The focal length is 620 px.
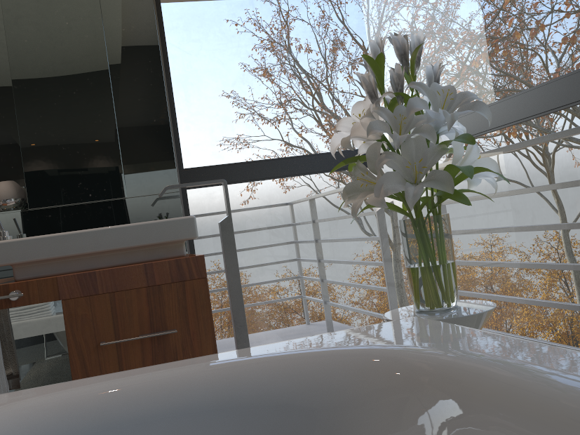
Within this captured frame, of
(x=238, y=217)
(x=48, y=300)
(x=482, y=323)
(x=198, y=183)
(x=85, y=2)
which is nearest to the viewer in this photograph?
(x=482, y=323)

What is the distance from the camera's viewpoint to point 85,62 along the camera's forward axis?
2.59m

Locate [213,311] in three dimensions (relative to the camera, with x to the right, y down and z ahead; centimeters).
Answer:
(-104, 127, 840)

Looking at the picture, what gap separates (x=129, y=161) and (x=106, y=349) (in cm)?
86

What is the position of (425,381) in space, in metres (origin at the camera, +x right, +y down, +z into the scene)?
(0.23, 0.28, 1.09)

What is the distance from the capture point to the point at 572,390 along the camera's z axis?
2.75 ft

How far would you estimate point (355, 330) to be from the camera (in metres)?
1.46

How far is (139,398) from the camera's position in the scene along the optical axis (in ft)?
3.95

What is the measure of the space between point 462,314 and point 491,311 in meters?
0.09

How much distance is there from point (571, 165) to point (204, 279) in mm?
2410

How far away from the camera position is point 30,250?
2.14 meters

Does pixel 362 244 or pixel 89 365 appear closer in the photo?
pixel 89 365

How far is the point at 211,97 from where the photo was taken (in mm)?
5313

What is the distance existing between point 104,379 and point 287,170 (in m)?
1.70

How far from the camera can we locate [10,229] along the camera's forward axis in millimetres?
2496

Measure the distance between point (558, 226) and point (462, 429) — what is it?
15.5 feet

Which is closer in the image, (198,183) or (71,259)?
(71,259)

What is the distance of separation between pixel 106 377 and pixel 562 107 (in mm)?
1433

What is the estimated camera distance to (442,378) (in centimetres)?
106

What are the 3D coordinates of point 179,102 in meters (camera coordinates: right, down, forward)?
(-0.93, -0.96, 5.17)

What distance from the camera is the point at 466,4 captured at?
4313mm

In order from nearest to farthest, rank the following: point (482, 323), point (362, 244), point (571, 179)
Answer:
point (482, 323) → point (571, 179) → point (362, 244)

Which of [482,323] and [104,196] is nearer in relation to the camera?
[482,323]
